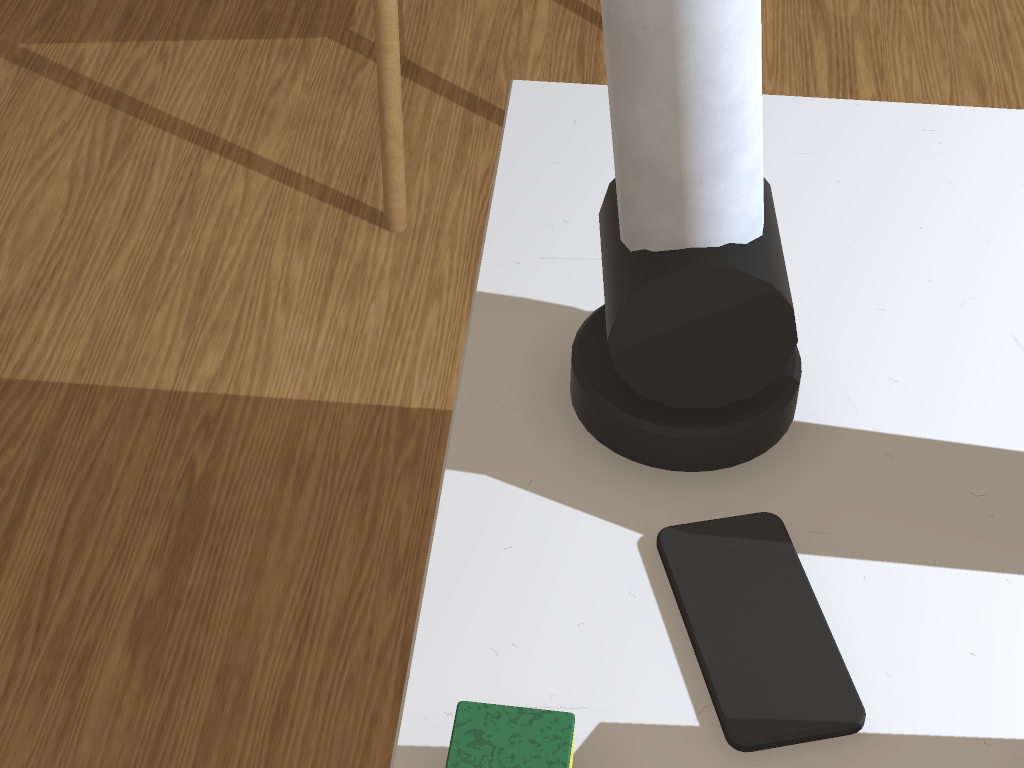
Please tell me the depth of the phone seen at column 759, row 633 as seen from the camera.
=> Roughly 93.1 cm.
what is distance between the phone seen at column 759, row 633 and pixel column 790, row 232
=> About 35.9 cm.
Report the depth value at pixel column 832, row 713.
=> Approximately 89.3 cm.
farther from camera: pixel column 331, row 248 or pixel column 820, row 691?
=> My answer is pixel column 331, row 248.
